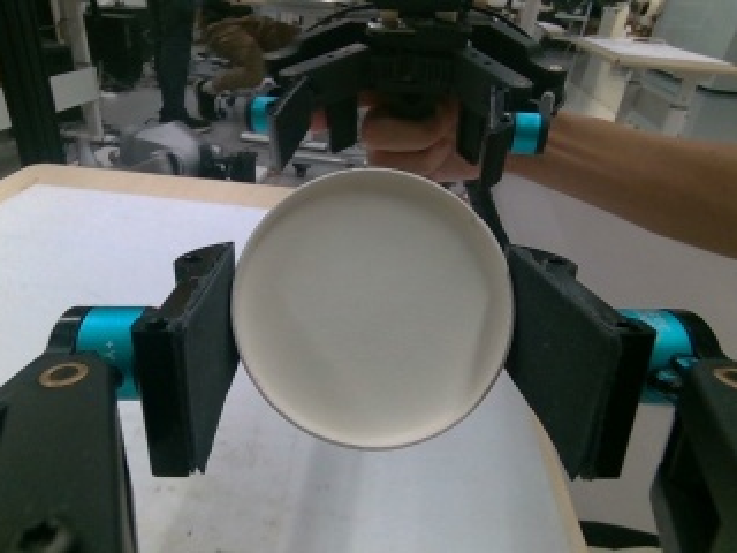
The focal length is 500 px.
Input: Determine whether the spot at pixel x=70, y=355 is located at a distance greater than 0.2 meters from the camera. Write 1 for yes and 0 for no.
Output: 0
Input: What is the depth value of the spot at pixel x=130, y=102 in m? No need to be exact.
Output: Around 2.9 meters
Input: Tell me how far into the scene the spot at pixel x=74, y=81 sits, measured from the camera. Give it in m. No need to be exact.
Output: Around 2.1 meters
Input: I'd like the distance from the camera to the spot at pixel x=104, y=153. Give it in m. No need to be exact.
Output: Around 2.1 meters
Input: Estimate, in the real 3D scene, the distance from the spot at pixel x=104, y=153 to the spot at pixel x=70, y=355. Give it in m. No need to be exact.
Output: Around 2.4 meters
Input: Work out which of the spot at pixel x=229, y=84 and the spot at pixel x=93, y=365 is closer to the camera.
Output: The spot at pixel x=93, y=365
Input: What's the camera's distance to the spot at pixel x=383, y=256 in m? No need to be exact.
Output: Around 0.1 meters
